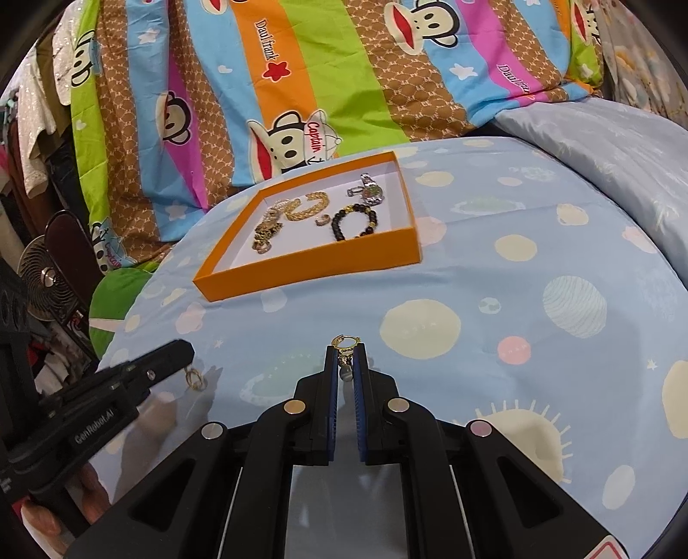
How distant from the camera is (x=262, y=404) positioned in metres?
0.150

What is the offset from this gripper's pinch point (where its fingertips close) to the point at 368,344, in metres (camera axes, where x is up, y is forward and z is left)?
(0.003, 0.029, -0.013)

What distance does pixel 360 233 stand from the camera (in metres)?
0.236

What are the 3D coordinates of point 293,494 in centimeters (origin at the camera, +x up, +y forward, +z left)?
(-10.4, 10.5, 2.6)

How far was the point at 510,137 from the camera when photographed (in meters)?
0.352

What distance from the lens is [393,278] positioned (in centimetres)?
18.9

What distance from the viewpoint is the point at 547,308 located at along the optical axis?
12.9 cm

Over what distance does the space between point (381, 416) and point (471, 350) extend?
3.15 inches

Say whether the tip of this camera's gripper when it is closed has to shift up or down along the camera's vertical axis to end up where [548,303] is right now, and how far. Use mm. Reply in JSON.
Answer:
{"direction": "up", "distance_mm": 28}

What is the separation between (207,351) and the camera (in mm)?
201

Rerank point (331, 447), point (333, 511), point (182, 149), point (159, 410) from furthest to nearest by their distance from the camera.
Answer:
point (182, 149), point (159, 410), point (333, 511), point (331, 447)

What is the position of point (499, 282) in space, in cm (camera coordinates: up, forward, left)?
(0.5, 15.6, -10.3)

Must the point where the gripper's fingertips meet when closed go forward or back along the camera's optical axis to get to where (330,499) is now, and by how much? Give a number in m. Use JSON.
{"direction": "back", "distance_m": 0.030}

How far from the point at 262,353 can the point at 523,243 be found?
0.214 m

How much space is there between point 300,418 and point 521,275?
6.40 inches

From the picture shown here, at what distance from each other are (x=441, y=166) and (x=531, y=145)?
7.16 inches

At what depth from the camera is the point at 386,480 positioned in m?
0.100

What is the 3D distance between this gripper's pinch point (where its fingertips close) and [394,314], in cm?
5.3

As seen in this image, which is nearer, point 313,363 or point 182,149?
point 313,363

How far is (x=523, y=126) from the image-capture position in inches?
11.86

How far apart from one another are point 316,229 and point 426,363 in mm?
194

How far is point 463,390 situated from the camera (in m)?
0.119

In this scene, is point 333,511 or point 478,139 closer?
point 333,511

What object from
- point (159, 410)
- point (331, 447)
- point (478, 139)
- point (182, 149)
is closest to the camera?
point (331, 447)

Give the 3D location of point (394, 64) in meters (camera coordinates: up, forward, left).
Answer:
(0.513, 0.438, -0.112)

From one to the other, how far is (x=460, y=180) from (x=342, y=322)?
22.1cm

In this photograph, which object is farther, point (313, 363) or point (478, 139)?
point (478, 139)
